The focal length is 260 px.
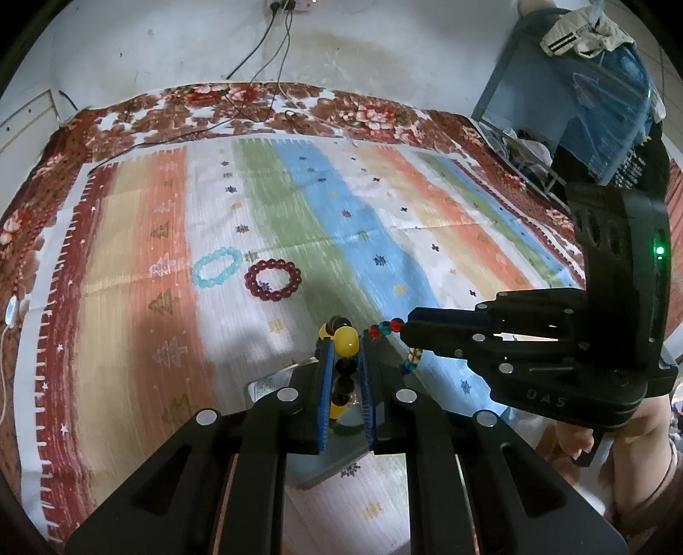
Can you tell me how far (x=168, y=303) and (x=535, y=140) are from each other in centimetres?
223.4

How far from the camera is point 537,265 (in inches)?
23.03

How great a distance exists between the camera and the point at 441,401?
280 mm

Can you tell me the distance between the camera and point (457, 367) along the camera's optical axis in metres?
0.318

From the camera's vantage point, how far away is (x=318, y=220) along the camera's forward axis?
44.3cm

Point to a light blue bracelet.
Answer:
[217,267]

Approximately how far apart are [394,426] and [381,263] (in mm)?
358

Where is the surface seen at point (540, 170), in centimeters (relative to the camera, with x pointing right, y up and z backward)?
(109.5, 63.3, -107.8)

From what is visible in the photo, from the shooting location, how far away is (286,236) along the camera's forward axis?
0.397 m

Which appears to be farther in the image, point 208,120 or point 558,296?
point 208,120

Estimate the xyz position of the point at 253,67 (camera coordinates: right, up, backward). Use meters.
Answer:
(-0.356, 0.826, -0.710)

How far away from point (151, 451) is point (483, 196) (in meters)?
1.019

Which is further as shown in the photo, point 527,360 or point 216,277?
point 216,277

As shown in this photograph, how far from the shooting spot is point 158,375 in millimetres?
207

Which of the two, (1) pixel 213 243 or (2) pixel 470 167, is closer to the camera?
(1) pixel 213 243

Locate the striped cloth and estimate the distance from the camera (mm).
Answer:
(384, 239), 455 mm

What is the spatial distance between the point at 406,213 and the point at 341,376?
479mm

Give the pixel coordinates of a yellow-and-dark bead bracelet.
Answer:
[346, 342]

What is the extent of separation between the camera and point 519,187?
0.938m

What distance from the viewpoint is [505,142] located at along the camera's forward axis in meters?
1.223

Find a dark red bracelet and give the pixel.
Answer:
[273,280]

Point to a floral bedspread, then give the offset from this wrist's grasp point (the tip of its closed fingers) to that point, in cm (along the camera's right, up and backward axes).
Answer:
(256, 103), offset (-31.3, 66.5, -59.7)
